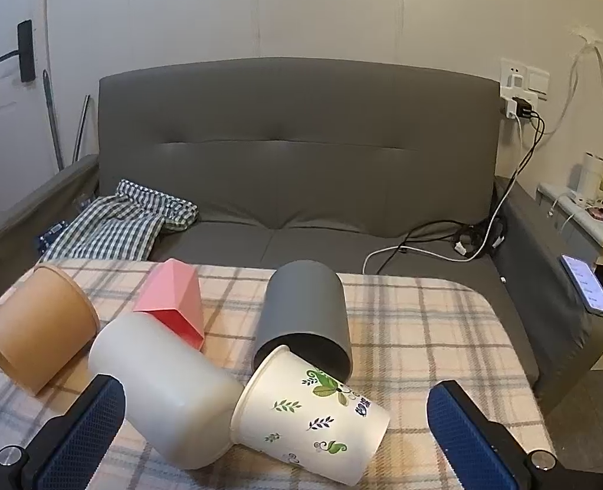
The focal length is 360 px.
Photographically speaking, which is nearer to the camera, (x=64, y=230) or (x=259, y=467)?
(x=259, y=467)

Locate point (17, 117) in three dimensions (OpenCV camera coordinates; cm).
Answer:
(-112.9, -55.3, 107.7)

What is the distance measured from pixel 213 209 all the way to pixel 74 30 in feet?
2.759

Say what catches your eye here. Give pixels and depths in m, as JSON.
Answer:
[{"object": "grey cup", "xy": [305, 309], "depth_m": 0.249}, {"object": "tabletop", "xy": [426, 327], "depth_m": 0.333}]

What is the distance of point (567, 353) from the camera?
0.489 meters

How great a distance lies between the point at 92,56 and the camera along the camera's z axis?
0.952 meters

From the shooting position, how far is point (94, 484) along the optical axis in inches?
6.76

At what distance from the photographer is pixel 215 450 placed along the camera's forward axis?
186 millimetres

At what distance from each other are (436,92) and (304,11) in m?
0.417

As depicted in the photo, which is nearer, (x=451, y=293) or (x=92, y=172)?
(x=451, y=293)

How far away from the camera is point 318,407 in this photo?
18.5cm

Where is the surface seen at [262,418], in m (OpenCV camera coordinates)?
(-0.021, 0.094, 0.182)

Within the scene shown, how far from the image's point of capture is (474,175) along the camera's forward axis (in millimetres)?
863

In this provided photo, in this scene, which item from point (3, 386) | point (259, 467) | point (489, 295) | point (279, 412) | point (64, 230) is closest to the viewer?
point (279, 412)

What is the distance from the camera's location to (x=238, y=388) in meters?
0.196

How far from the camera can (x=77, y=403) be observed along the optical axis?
0.077 metres

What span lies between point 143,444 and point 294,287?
6.42 inches

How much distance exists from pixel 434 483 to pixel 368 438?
0.245 feet
